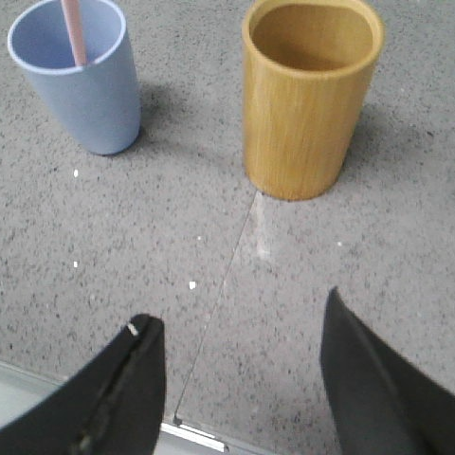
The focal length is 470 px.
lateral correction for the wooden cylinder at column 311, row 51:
right
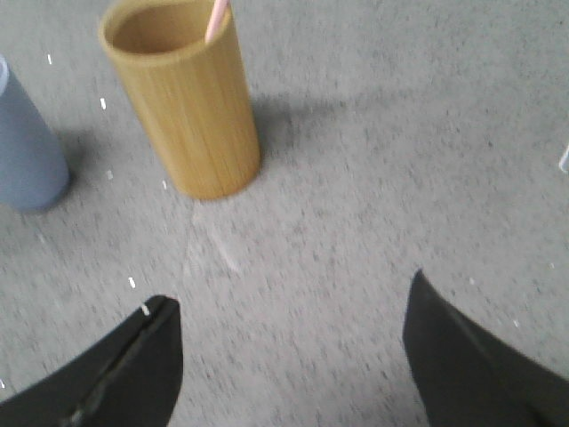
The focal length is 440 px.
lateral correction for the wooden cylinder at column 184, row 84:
left
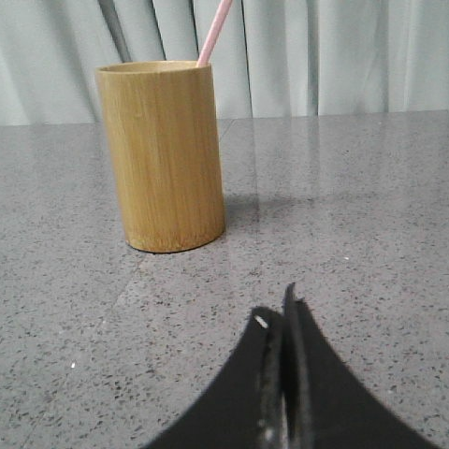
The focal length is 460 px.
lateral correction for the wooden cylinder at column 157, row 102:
left
